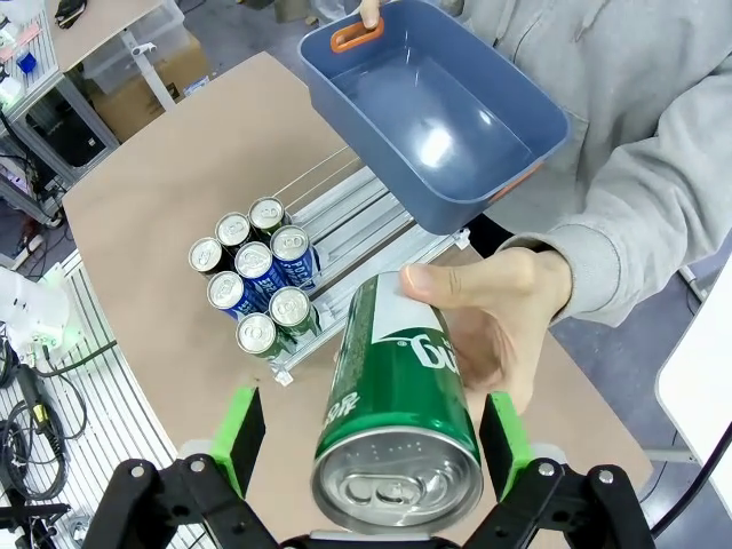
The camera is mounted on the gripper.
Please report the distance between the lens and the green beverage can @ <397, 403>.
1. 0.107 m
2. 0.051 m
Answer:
1.
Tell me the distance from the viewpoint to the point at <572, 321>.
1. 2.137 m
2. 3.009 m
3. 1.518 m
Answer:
3.
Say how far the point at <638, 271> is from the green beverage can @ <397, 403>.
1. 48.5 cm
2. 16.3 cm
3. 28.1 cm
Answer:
3.
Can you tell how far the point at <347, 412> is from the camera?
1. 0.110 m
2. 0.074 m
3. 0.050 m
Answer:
1.
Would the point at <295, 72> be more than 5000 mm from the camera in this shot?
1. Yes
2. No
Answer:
2.
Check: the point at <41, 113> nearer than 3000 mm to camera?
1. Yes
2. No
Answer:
1.
